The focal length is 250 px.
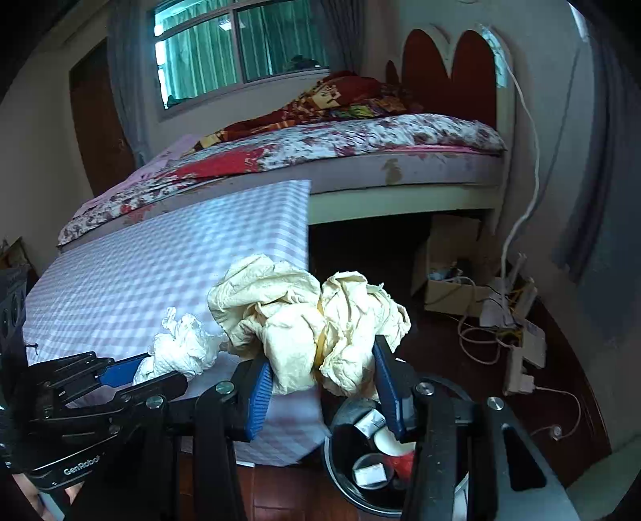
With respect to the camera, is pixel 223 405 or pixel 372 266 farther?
pixel 372 266

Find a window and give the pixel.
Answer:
(240, 48)

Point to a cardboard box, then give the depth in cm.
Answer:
(449, 289), 66.7 cm

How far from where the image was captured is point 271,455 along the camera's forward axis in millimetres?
241

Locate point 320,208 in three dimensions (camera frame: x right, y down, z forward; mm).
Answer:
(-7, -195, 698)

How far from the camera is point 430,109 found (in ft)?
3.167

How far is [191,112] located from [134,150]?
634 mm

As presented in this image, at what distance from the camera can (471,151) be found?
589mm

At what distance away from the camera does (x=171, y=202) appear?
62.5 cm

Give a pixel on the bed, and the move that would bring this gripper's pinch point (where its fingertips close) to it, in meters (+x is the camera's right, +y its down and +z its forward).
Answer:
[361,136], offset (0.103, -0.416, 0.462)

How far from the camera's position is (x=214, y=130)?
5.500 feet

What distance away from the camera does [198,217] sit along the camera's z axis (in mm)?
486

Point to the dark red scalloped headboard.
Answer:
(456, 70)

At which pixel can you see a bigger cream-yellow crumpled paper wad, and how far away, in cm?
[309, 321], 10.1 cm

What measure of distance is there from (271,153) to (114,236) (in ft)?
1.823

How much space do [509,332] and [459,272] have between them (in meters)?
0.290

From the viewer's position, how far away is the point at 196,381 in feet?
0.579

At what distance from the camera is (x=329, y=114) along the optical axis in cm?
118.5

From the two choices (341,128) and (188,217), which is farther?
(341,128)

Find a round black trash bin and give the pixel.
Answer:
(341, 473)

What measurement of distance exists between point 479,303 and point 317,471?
64.6 centimetres

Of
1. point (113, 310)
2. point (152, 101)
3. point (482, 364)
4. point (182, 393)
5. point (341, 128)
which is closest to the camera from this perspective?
point (182, 393)

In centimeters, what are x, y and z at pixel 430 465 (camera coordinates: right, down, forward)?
(2.5, 4.5, 4.1)
